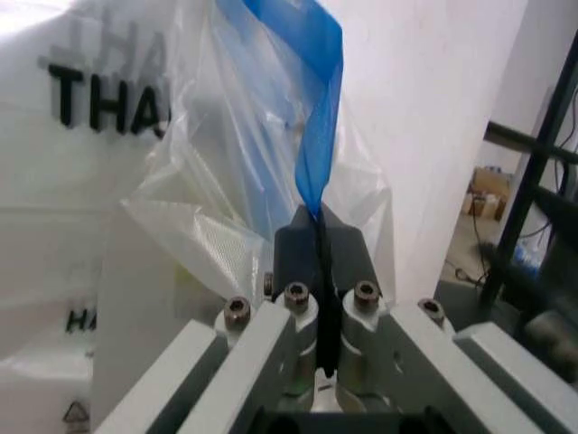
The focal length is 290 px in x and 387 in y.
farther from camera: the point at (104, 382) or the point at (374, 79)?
The point at (374, 79) is further.
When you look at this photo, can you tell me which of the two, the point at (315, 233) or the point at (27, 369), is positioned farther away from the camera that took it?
It would be the point at (27, 369).
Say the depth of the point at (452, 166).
Depth: 50.7 centimetres.
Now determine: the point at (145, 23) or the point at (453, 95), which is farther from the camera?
It would be the point at (453, 95).
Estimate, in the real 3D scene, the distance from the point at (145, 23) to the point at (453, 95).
It's about 44.1 centimetres.
